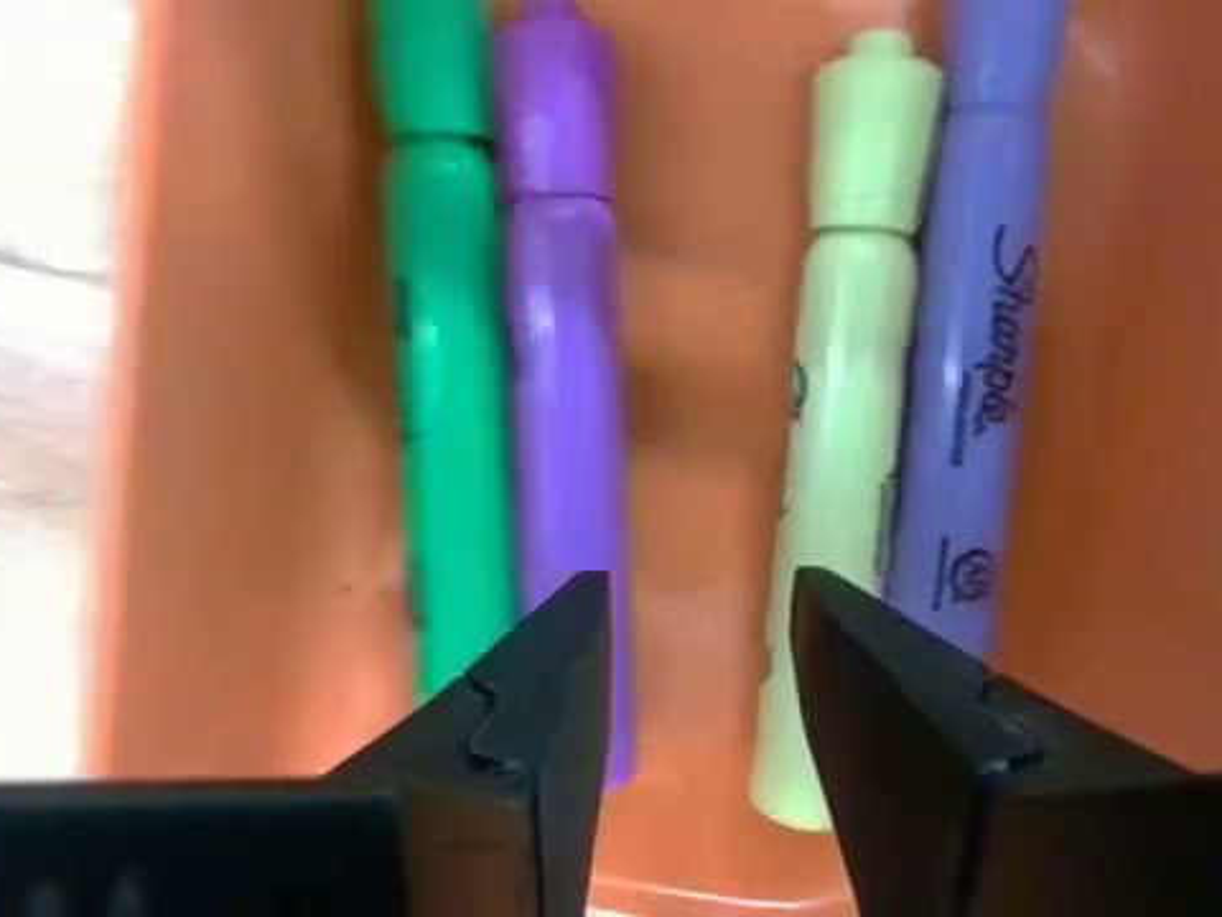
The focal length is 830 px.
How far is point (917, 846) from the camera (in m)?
0.07
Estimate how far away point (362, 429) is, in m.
0.14
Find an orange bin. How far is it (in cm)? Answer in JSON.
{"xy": [1207, 306], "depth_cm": 11.0}
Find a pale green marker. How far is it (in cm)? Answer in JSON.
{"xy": [879, 85], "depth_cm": 11.7}
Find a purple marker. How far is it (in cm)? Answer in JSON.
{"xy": [981, 243], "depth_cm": 11.8}
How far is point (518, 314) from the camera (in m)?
0.12
